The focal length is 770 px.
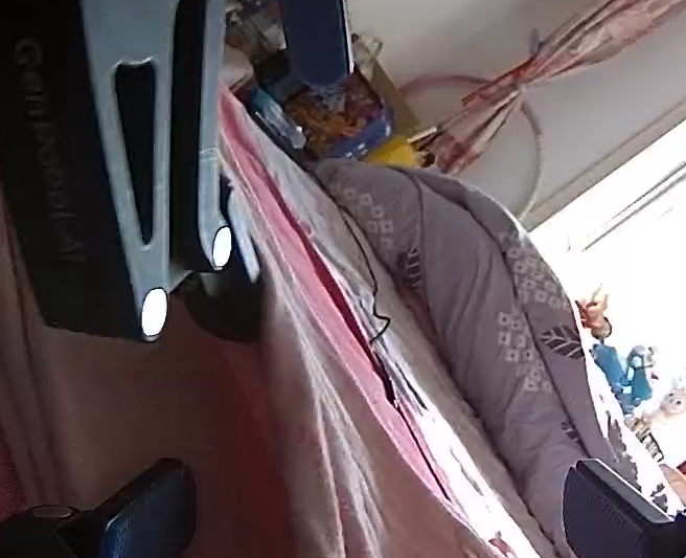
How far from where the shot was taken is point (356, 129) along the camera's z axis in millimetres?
2336

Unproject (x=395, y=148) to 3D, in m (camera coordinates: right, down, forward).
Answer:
(0.173, -0.433, 2.562)

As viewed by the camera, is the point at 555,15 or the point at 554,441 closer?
the point at 554,441

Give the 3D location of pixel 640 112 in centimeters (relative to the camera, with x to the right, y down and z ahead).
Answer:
(111.0, -62.8, 273.9)

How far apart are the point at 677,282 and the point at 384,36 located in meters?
1.688

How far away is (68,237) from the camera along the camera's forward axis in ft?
0.259

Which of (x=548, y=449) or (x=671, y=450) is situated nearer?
(x=548, y=449)

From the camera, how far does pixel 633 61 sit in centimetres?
276.6

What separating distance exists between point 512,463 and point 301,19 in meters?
0.975

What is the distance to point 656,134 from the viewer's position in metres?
2.718

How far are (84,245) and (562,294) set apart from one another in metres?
1.197

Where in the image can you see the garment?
[368,509]

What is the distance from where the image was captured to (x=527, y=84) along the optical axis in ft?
9.102

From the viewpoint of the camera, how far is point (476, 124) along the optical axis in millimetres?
2801

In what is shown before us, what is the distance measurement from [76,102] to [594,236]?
3.431 metres

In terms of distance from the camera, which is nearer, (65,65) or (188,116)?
(65,65)

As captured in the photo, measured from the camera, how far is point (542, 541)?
0.953m

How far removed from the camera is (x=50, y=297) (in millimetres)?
84
